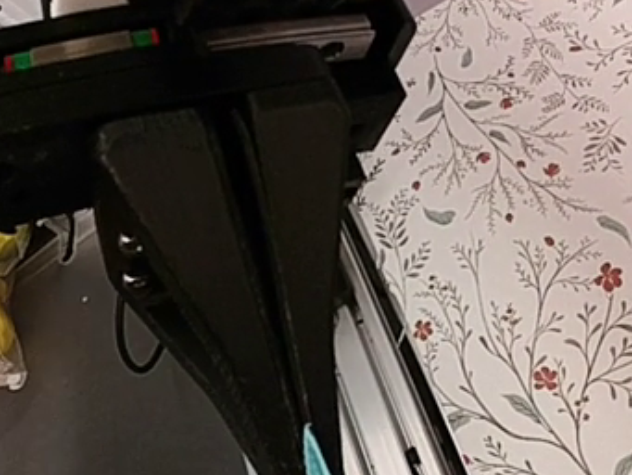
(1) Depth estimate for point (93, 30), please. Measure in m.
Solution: ~0.112 m
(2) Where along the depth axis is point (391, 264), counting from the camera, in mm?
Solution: ~460 mm
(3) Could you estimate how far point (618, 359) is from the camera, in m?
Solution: ~0.342 m
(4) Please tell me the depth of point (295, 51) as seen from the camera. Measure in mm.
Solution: ~124 mm
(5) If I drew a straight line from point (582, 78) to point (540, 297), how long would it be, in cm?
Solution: ~19.4 cm
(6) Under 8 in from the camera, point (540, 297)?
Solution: no
